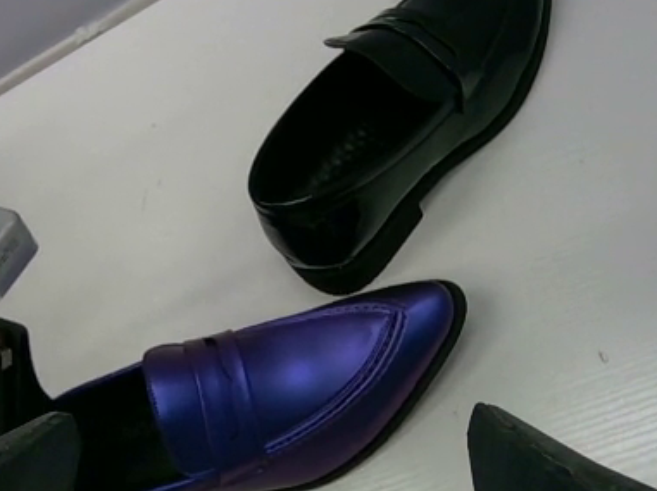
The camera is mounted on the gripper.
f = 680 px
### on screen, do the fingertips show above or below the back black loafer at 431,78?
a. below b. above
a.

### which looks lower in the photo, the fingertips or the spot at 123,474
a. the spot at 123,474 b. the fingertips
a.

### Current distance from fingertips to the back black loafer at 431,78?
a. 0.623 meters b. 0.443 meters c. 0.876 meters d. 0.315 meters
d.

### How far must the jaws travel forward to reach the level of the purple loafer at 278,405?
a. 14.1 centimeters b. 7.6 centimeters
a.

